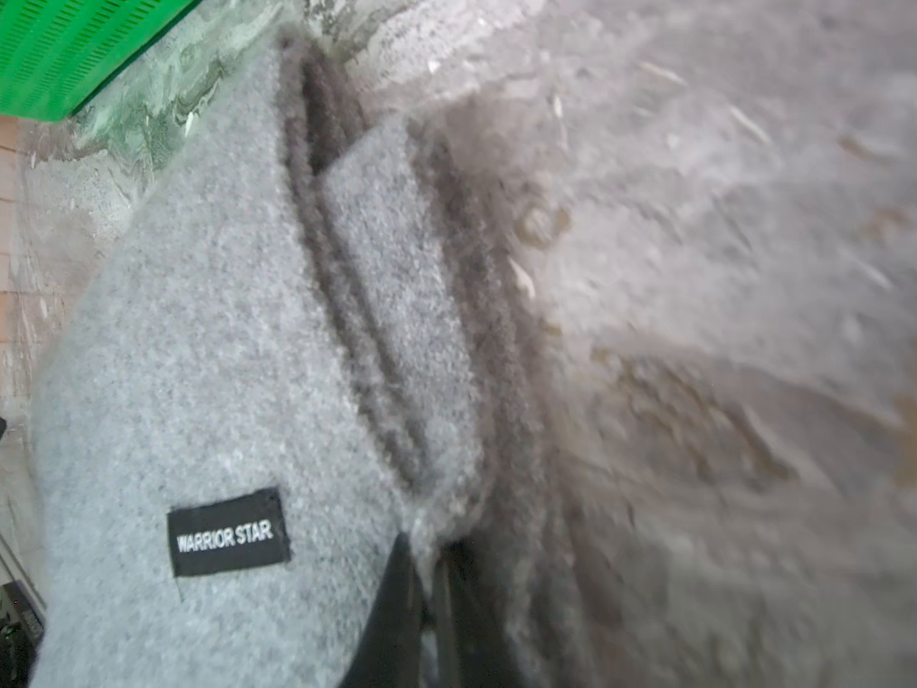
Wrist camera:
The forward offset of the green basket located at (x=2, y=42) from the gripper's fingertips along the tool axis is 212 millimetres.
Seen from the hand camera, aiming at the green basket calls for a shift up.
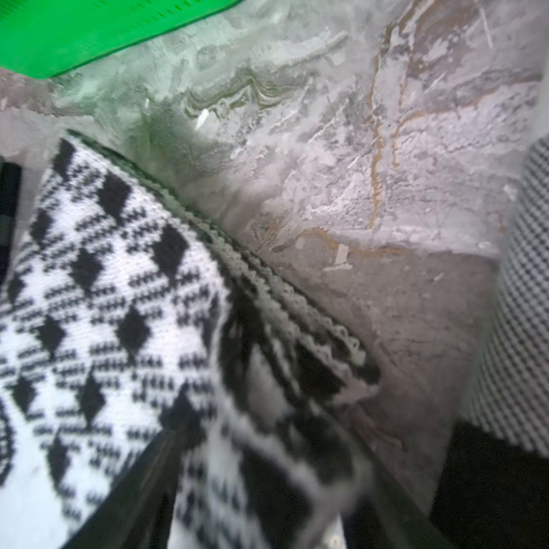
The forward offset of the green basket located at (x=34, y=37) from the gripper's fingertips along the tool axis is 217 millimetres.
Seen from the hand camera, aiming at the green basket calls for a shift up.
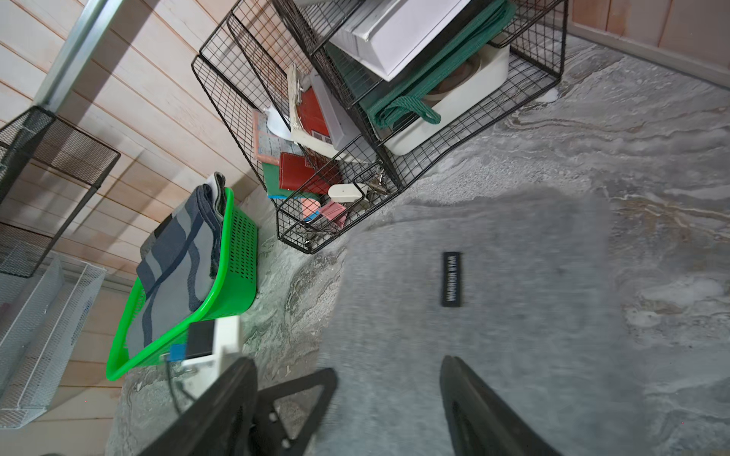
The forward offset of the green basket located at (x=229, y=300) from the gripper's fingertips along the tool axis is 268 millimetres.
